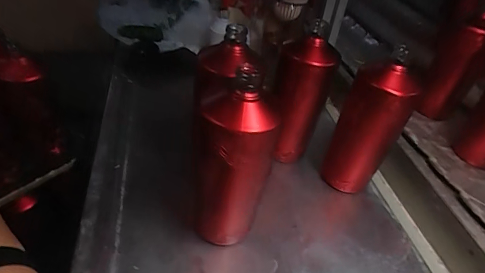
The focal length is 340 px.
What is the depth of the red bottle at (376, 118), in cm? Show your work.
Endpoints: (404, 45), (342, 192)
True size ≈ 22.8 cm
Size in pixels = √((404 - 342)² + (192 - 45)²) = 160 px
Distance from the camera = focal length × true size / size in pixels = 340 × 22.8 / 160 = 48.5 cm
